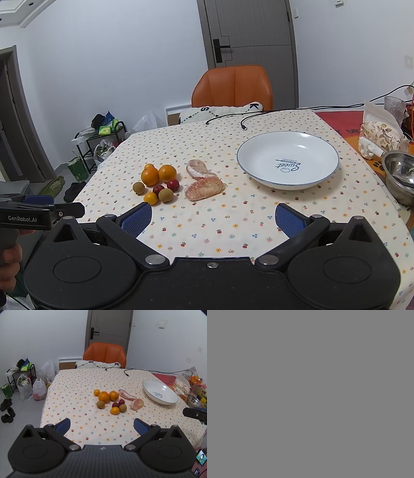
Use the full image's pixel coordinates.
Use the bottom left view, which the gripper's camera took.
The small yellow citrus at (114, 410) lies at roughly 30.0 cm from the camera.
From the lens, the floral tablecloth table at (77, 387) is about 41.3 cm away.
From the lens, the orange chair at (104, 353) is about 102.2 cm away.
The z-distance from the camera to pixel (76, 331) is 136.5 cm.
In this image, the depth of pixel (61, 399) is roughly 33.9 cm.
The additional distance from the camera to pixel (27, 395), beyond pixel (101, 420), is 99.9 cm.
